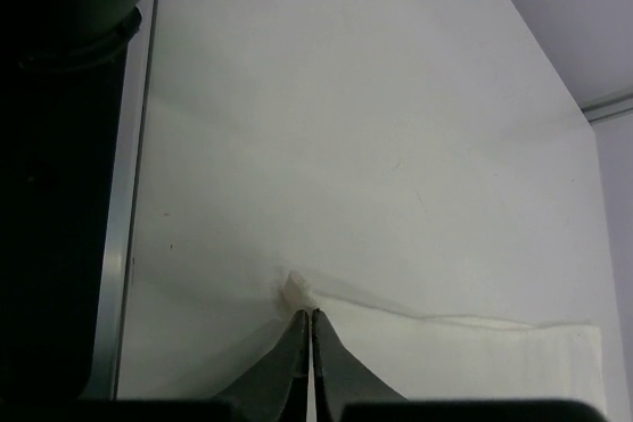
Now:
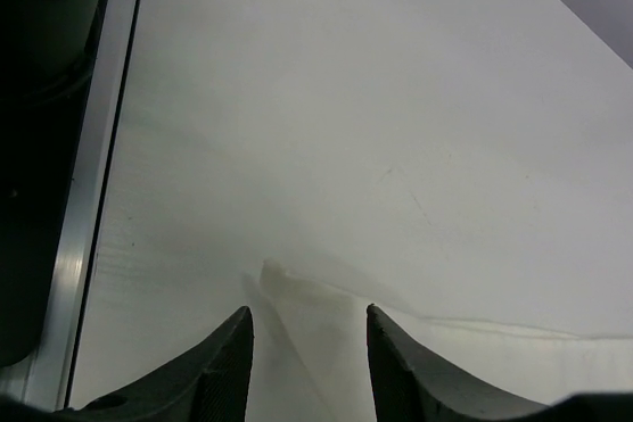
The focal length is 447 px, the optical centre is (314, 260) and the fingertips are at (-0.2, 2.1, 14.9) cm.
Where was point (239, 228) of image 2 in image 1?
[268, 229]
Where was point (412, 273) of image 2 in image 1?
[412, 272]
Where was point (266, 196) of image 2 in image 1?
[290, 193]
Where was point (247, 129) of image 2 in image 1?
[271, 117]
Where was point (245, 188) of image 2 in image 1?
[271, 184]
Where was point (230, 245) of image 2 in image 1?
[261, 249]
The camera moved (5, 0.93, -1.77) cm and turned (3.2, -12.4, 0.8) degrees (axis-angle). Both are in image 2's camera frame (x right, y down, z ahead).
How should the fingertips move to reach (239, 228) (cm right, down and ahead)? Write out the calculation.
Same point in image 1: (268, 229)
Lens distortion: small
With the camera's turn undone = (268, 229) rotated by (-3.2, 12.4, -0.8) degrees = (365, 254)
Shift in x = 365 - 239 = 126 px
Pixels from centre = 365 - 314 = 51 px
Depth = (focal length × move right - pixels from centre × move ahead) / shift = (447 × 5 - 51 × (-1.77)) / 126 = (2235 - (-90.27)) / 126 = 2325.27 / 126 = 18.5 cm
Right of the camera = (x - centre x) × depth / focal length = (239 - 314) × 18.5 / 447 = -3.1 cm
Down from the camera = (y - centre y) × depth / focal length = (228 - 260) × 18.5 / 447 = -1.3 cm
From the fingertips = (right, down, depth) - fingertips = (-3.1, -1.3, 18.5) - (-0.2, 2.1, 14.9) = (-2.9, -3.4, 3.6) cm
Between the fingers? no
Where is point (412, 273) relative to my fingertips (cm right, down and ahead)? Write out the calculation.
Same point in image 1: (412, 272)
Lens distortion: small
With the camera's turn undone = (412, 272) rotated by (-3.2, 12.4, -0.8) degrees = (521, 297)
Shift in x = 521 - 412 = 109 px
Pixels from centre = 521 - 314 = 207 px
Depth = (focal length × move right - pixels from centre × move ahead) / shift = (447 × 5 - 207 × (-1.77)) / 109 = (2235 - (-366.39)) / 109 = 2601.39 / 109 = 23.9 cm
Right of the camera = (x - centre x) × depth / focal length = (412 - 314) × 23.9 / 447 = 5.2 cm
Down from the camera = (y - centre y) × depth / focal length = (273 - 260) × 23.9 / 447 = 0.7 cm
From the fingertips = (right, down, depth) - fingertips = (5.2, 0.7, 23.9) - (-0.2, 2.1, 14.9) = (5.4, -1.4, 9.0) cm
Between the fingers? no
